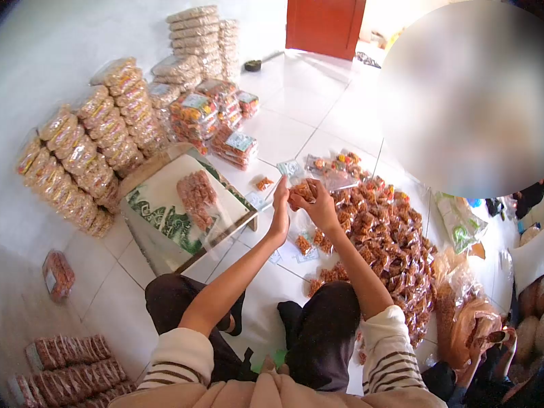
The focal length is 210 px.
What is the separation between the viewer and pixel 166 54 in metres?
0.859

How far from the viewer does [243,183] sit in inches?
37.20

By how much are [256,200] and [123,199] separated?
0.557m

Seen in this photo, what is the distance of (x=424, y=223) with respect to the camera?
891 mm

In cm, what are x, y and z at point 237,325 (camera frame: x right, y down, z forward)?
(-11.1, 41.1, 61.2)

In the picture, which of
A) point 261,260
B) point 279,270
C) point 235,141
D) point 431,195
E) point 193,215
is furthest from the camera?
point 431,195

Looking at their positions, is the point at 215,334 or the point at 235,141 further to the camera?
the point at 235,141

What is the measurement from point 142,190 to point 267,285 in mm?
589

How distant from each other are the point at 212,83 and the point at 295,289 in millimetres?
1040

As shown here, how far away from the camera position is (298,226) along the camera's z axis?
2.777ft

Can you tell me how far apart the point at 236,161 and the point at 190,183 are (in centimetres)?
31.7

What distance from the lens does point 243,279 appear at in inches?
14.08

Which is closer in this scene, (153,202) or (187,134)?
(153,202)

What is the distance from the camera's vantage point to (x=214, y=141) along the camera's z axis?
0.886 metres

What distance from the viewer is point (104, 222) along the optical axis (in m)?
0.735

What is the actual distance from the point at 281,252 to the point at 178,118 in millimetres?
751

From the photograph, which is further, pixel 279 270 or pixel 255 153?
pixel 255 153

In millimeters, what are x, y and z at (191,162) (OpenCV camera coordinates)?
(-296, -156, 724)

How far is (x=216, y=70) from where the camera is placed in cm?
95.1

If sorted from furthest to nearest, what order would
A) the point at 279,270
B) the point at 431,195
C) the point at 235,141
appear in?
the point at 431,195 > the point at 235,141 > the point at 279,270

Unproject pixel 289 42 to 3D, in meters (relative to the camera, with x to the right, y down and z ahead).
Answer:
(0.178, -1.396, 1.398)

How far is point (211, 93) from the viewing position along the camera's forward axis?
873 mm

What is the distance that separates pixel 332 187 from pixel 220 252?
1.870 feet
